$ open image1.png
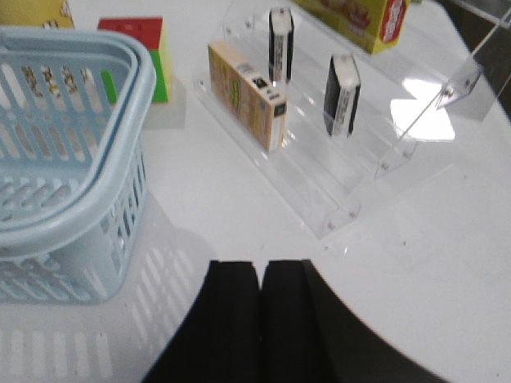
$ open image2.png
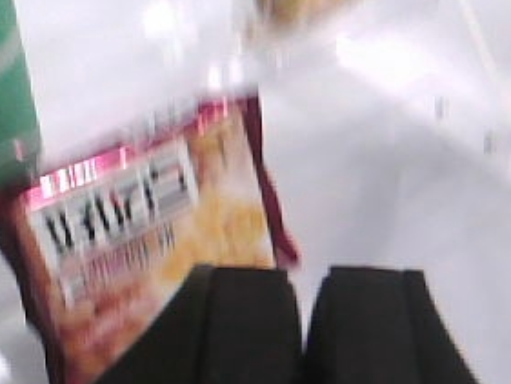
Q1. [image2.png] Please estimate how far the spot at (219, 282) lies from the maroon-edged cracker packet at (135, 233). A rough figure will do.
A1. Roughly 32 cm in a straight line.

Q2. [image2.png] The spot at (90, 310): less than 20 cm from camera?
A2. no

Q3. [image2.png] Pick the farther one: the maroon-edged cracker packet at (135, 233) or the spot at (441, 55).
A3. The spot at (441, 55), it's more distant.

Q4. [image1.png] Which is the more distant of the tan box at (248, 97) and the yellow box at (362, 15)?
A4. The tan box sits farther back.

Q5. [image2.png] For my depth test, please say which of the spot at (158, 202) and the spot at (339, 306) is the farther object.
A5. The spot at (158, 202) is farther.

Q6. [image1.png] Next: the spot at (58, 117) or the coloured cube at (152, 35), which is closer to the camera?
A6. That would be the spot at (58, 117).

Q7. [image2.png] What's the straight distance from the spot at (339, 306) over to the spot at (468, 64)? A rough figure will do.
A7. It comes to 60 cm.

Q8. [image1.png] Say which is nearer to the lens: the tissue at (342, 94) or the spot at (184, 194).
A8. The tissue at (342, 94) is in front.

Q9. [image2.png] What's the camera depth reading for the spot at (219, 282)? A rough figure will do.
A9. 11 cm, roughly.

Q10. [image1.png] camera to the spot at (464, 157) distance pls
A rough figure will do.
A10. Roughly 54 cm from the viewpoint.

